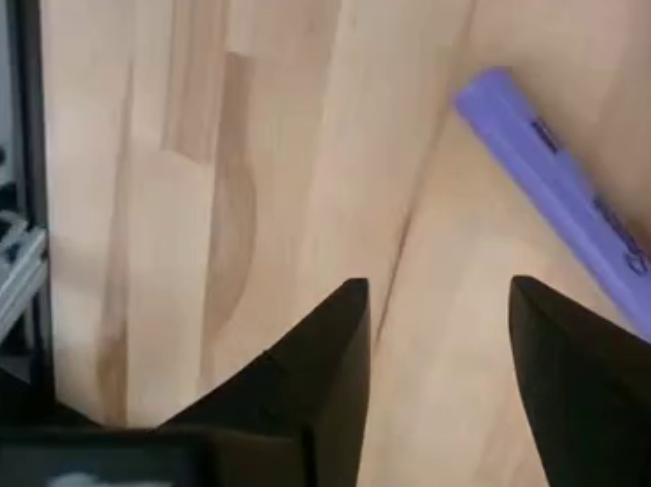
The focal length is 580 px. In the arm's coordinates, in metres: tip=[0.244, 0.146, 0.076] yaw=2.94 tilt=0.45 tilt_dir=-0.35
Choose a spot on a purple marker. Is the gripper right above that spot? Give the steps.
Purple marker: pixel (586, 232)
Spot straight below the gripper: (543, 206)
Offset right in the image: about 0.013 m
Offset up in the image: about -0.007 m
Image right, in the arm's axes = (cos(yaw), sin(yaw)) = (cos(2.94), sin(2.94)) = (-0.980, 0.200)
Image up, in the arm's axes = (-sin(yaw), cos(yaw)) = (-0.200, -0.980)
Move = offset right * image right + offset up * image up = 0.013 * (-0.980, 0.200) + (-0.007) * (-0.200, -0.980) = (-0.011, 0.009) m
Goal = tip + move = (0.244, 0.146) + (-0.011, 0.009) = (0.233, 0.155) m
Length of the move = sqrt((-0.011)^2 + 0.009^2) = 0.014 m
Lined up (within 0.02 m)? 0.014 < 0.02, so yes
